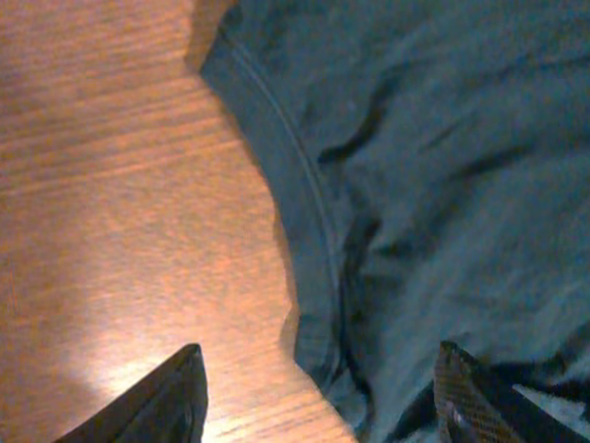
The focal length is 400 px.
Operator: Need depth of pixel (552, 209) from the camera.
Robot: 19.9 cm or so.
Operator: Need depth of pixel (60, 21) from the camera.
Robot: 17.3 cm or so.
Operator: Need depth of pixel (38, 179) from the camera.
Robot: 18.7 cm or so.
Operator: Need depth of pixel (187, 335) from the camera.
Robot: 20.6 cm or so.
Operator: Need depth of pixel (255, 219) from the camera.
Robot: 19.4 cm or so.
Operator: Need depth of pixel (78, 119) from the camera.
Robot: 18.2 cm or so.
